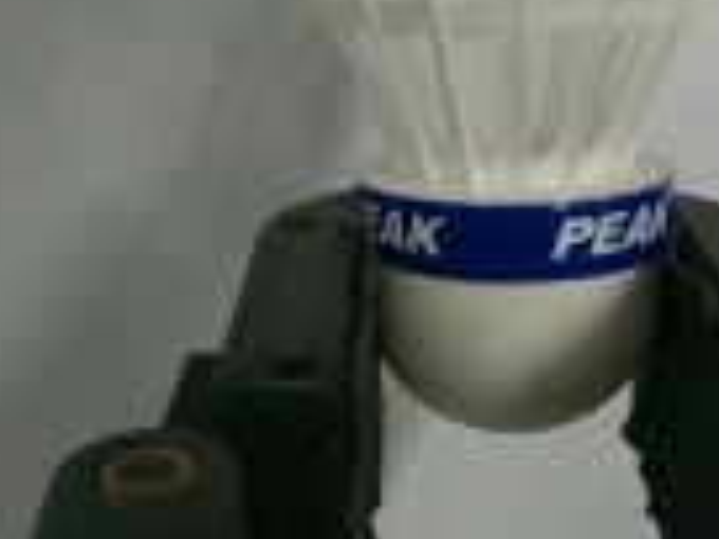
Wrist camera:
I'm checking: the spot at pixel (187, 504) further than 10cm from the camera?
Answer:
No
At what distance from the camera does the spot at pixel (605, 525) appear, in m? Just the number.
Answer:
0.152
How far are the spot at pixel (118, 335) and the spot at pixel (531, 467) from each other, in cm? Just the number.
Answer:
5.6
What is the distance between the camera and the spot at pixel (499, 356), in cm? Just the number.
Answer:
8.0
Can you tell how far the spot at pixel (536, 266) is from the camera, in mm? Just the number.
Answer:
76
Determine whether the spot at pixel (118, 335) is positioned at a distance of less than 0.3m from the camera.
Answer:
Yes
